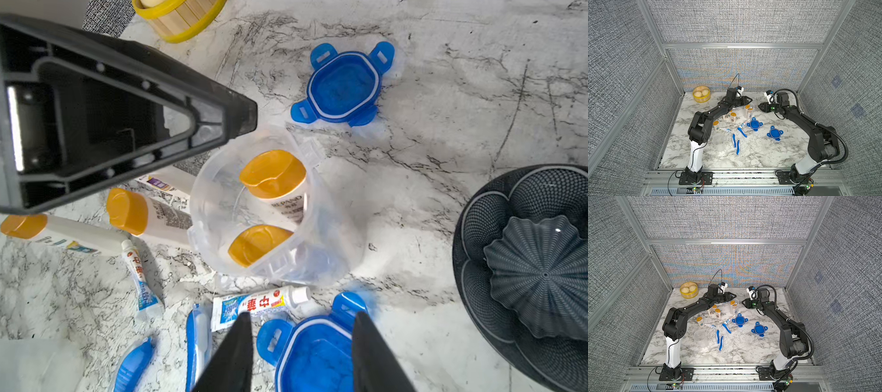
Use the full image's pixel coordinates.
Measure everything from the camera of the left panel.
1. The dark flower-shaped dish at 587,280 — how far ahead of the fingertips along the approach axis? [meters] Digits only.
0.076
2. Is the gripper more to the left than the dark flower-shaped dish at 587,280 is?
Yep
